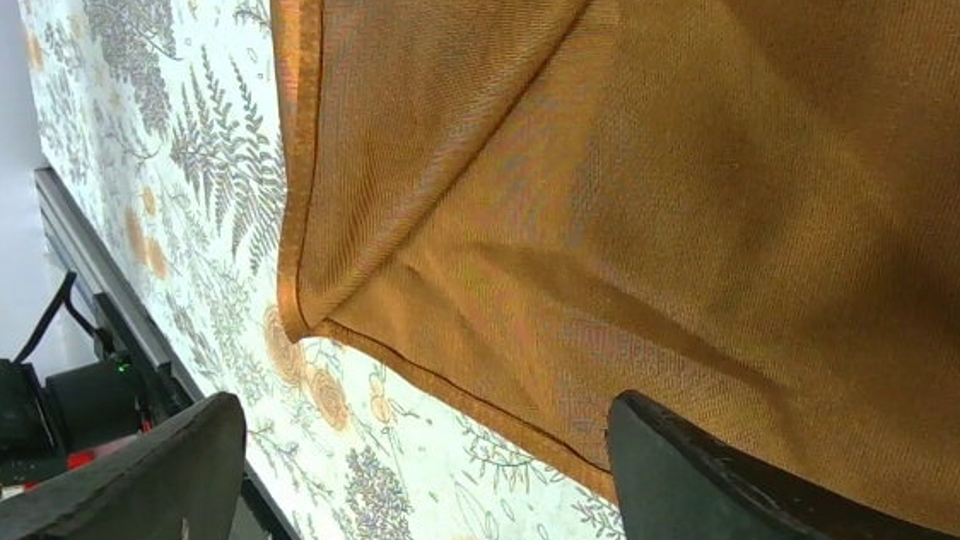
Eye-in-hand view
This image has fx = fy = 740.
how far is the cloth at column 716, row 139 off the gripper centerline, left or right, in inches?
Right: 2.2 in
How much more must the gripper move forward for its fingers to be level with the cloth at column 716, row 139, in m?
About 0.035 m
